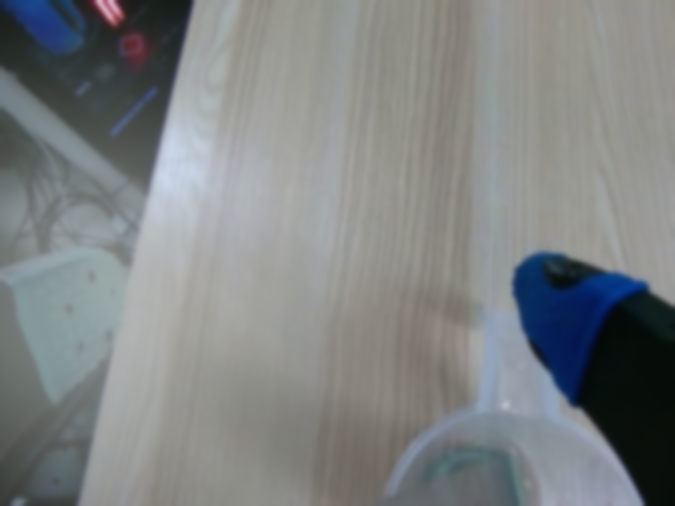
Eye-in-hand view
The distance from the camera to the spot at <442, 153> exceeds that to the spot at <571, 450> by 0.131 m.
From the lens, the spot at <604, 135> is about 0.300 m away.
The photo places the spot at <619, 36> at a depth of 0.321 m.
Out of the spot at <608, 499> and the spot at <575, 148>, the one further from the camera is the spot at <575, 148>.
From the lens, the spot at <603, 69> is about 0.314 m away.
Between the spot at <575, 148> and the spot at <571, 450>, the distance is 0.199 m.
